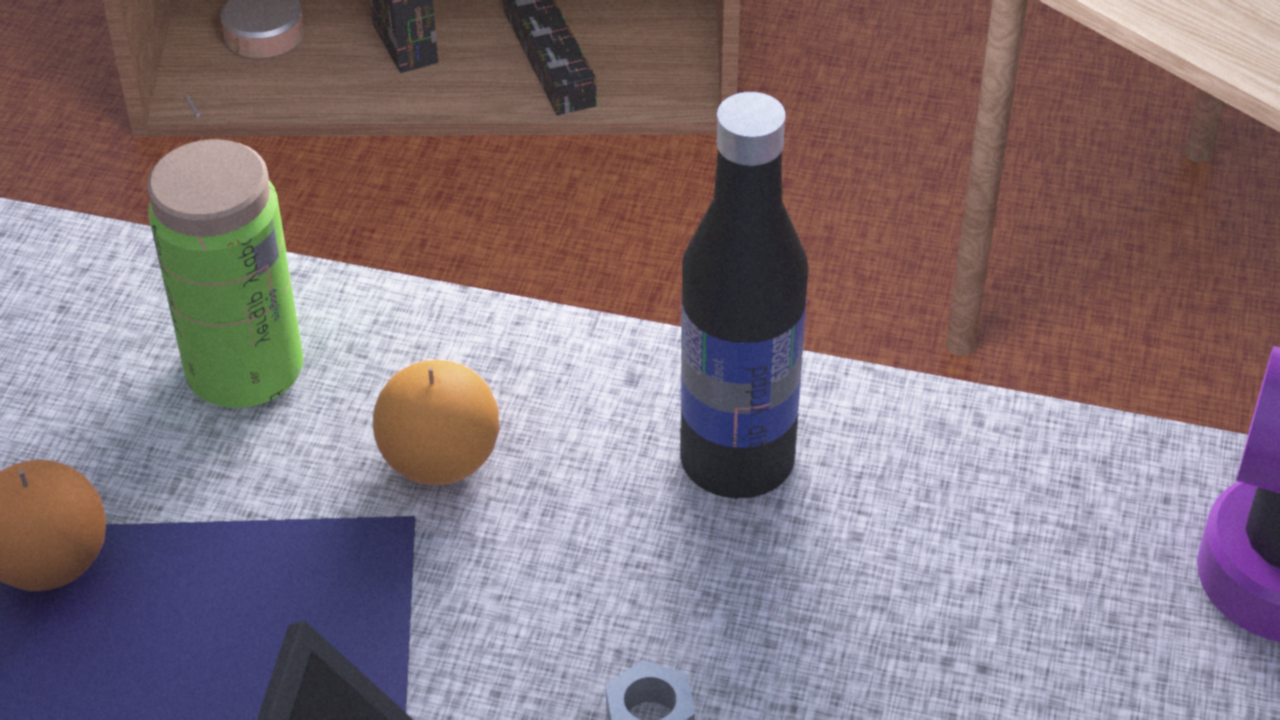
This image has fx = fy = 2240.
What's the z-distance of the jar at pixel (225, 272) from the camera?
The camera is 110.6 centimeters from the jar at pixel (225, 272).

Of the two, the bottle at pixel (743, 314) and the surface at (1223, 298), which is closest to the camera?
I'd say the bottle at pixel (743, 314).

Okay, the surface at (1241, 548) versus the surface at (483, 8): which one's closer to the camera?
Looks like the surface at (1241, 548).

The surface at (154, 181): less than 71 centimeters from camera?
No.

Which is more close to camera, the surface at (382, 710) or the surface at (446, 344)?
The surface at (382, 710) is closer to the camera.

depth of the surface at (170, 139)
Estimated at 230.3 centimeters.

